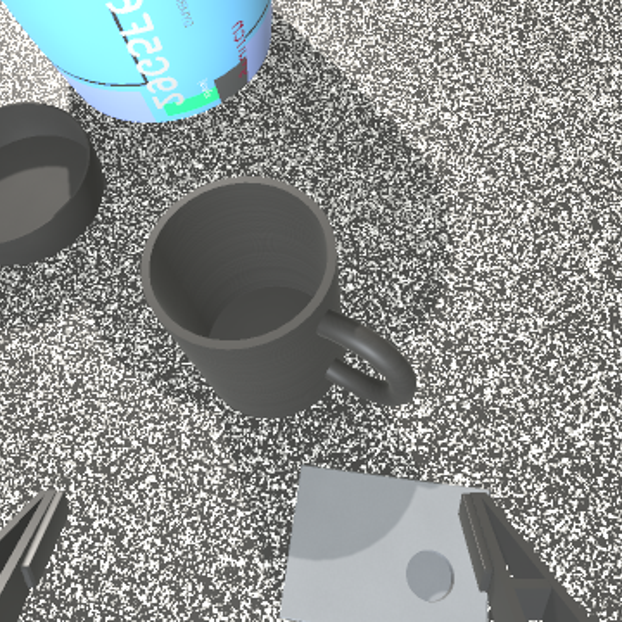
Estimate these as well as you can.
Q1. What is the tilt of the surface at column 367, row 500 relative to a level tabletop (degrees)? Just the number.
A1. 0

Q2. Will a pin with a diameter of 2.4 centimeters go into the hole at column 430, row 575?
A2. No.

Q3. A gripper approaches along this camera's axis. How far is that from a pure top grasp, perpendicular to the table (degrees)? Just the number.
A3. 25

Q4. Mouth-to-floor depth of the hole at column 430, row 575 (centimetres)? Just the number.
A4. 0.8

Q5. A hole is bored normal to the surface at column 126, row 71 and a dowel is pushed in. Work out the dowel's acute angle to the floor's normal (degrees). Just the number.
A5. 82

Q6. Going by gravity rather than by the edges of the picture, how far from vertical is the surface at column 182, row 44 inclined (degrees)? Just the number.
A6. 7

